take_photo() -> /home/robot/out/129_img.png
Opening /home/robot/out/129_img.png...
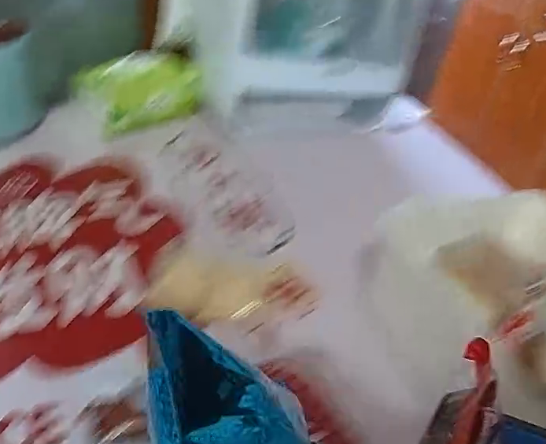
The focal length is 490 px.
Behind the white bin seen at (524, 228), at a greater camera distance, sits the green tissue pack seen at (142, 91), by 2.7 inches.
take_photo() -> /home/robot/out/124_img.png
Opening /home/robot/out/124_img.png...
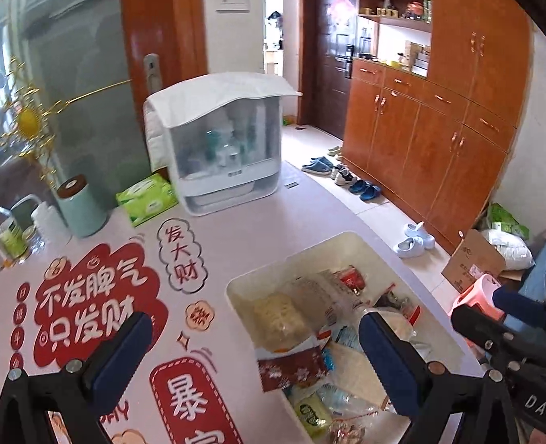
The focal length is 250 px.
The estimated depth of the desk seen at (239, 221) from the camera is 20.8 inches.
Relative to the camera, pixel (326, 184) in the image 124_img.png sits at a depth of 77.0 inches.
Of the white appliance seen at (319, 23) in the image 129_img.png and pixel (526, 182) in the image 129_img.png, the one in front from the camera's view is the white appliance seen at (319, 23) in the image 129_img.png.
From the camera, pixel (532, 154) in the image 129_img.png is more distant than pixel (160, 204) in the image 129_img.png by 51.1 inches.
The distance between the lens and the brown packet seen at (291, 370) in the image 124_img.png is 8.7 inches.
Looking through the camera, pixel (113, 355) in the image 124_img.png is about 2.5 inches away.
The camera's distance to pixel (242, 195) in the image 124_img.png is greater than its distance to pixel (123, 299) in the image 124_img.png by 7.9 inches.
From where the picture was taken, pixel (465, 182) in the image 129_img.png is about 23.8 inches away.
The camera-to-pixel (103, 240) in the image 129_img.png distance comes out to 15.3 inches.
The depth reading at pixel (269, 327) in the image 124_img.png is 12.3 inches.
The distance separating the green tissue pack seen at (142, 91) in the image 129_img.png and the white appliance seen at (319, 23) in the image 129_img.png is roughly 8.2 inches.
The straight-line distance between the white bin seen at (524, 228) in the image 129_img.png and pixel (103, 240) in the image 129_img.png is 15.9 inches.
